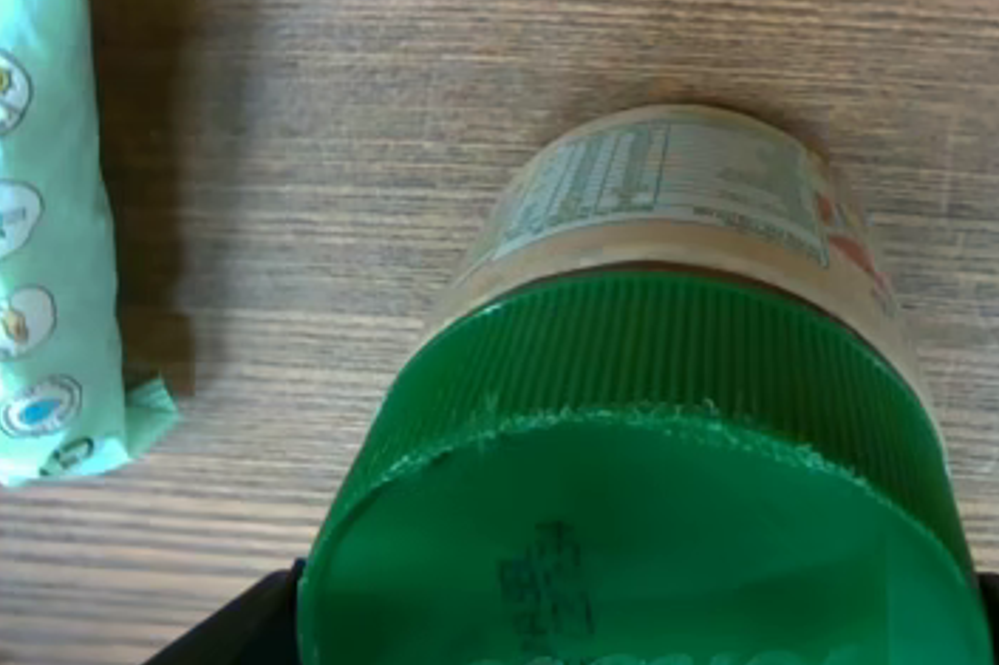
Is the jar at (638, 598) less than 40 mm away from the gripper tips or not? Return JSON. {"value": true}
